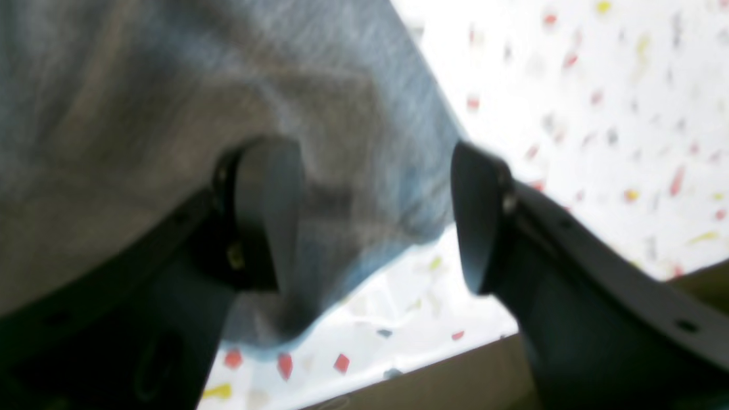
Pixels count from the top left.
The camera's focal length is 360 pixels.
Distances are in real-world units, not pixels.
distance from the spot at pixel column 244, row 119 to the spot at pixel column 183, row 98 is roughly 2 cm
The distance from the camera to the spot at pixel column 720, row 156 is 22 cm.
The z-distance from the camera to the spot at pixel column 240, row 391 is 18 cm.
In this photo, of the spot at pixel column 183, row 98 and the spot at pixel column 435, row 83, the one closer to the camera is the spot at pixel column 183, row 98.
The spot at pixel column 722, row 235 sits 23 cm from the camera.
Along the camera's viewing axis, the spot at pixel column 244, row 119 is 13 cm out.
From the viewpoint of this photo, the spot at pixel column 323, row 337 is 18 cm away.
